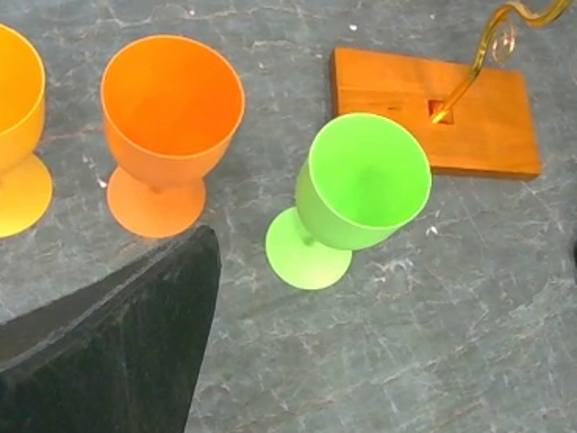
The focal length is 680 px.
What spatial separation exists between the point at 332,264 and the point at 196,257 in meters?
0.452

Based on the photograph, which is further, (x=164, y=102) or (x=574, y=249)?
(x=574, y=249)

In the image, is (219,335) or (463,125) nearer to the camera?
(219,335)

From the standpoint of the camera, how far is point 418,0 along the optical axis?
0.716 meters

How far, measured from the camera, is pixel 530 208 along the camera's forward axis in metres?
0.656

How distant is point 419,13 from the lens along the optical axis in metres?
0.711

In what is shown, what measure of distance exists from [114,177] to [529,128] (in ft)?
1.301

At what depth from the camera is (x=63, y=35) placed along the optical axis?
0.608 m

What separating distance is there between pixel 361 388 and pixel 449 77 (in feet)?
1.038

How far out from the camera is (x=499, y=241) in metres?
0.636

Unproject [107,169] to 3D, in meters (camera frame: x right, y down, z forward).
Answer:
(-0.140, -0.039, 0.577)

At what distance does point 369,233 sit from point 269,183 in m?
0.185

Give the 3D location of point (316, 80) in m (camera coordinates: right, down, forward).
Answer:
(0.028, -0.131, 0.650)

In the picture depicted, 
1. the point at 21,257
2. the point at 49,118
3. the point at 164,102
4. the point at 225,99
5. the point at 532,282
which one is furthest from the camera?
the point at 532,282

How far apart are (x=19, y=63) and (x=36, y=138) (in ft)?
0.149

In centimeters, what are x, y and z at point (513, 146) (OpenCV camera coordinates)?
(22.7, -7.0, 65.3)

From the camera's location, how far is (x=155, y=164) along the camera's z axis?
42.4 cm

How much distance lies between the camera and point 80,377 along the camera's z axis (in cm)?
9.8

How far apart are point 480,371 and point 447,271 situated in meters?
0.093

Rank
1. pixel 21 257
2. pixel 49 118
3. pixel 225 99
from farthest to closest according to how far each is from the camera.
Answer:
pixel 49 118 > pixel 21 257 > pixel 225 99

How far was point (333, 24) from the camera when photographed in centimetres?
67.8

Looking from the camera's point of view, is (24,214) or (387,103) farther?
(387,103)

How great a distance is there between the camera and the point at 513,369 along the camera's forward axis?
1.946 ft
